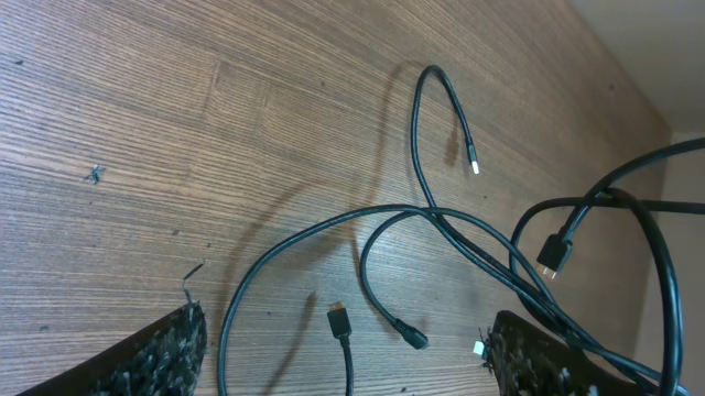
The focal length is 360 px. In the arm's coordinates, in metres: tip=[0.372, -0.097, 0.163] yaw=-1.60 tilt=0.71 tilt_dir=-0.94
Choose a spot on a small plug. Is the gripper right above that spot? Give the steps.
Small plug: pixel (414, 337)
Where the gripper would land: (203, 237)
Error right in the picture ≈ 0.182 m
Error up in the picture ≈ -0.107 m
Picture right, in the arm's axes = (cos(yaw), sin(yaw)) = (cos(-1.60), sin(-1.60)) = (-0.029, -1.000)
Picture up, in the arm's axes = (-sin(yaw), cos(yaw)) = (1.000, -0.029)
Move = error right × picture right + error up × picture up = 0.182 × (-0.029, -1.000) + (-0.107) × (1.000, -0.029) = (-0.112, -0.179) m
Goal = tip + move = (0.372, -0.097) + (-0.112, -0.179) = (0.260, -0.276) m
Distance to move = √((-0.112)² + (-0.179)²) = 0.211 m
Lined up (within 0.02 m)? 0.211 ≥ 0.02, so no
